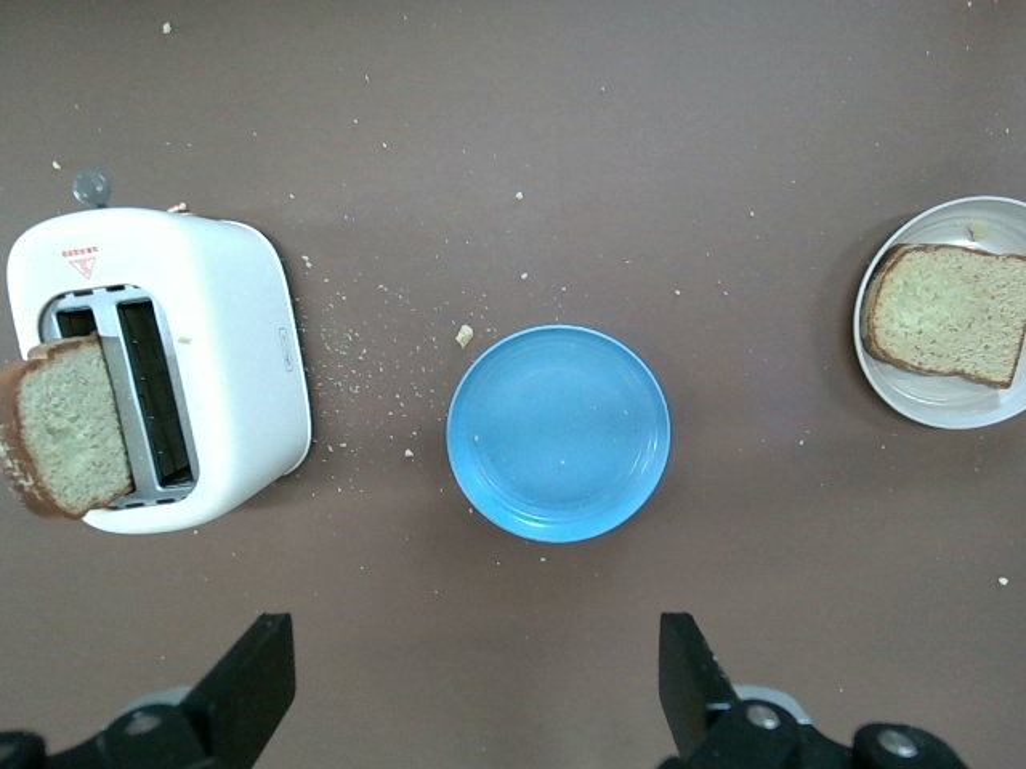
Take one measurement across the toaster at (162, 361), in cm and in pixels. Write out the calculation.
Actual size ≈ 21.4 cm
Opposite edges: (130, 209), (197, 524)
Size in the image = sqrt((197 - 130)^2 + (524 - 209)^2) = 322 px
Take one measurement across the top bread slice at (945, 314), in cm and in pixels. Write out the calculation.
Actual size ≈ 10.9 cm
Opposite edges: (937, 374), (955, 245)
Size in the image = sqrt((955 - 937)^2 + (374 - 245)^2) = 130 px
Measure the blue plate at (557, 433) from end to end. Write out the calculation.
Actual size ≈ 19.6 cm
Opposite edges: (448, 434), (669, 434)
Size in the image = 669 - 448 = 221 px
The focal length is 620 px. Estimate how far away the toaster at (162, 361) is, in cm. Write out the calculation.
Depth = focal length * actual size / size in the image = 620 * 21.4 / 322 = 41.2 cm
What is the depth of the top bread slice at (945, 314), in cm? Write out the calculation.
Depth = focal length * actual size / size in the image = 620 * 10.9 / 130 = 52.0 cm
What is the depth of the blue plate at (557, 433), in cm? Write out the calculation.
Depth = focal length * actual size / size in the image = 620 * 19.6 / 221 = 55.0 cm
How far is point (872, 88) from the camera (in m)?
0.520
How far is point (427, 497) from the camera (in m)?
0.586
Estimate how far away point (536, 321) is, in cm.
55.8
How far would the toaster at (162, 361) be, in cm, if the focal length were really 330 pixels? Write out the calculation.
Depth = focal length * actual size / size in the image = 330 * 21.4 / 322 = 21.9 cm
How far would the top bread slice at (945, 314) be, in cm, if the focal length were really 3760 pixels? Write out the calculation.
Depth = focal length * actual size / size in the image = 3760 * 10.9 / 130 = 315.3 cm
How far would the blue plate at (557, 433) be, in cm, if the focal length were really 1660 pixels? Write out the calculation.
Depth = focal length * actual size / size in the image = 1660 * 19.6 / 221 = 147.2 cm
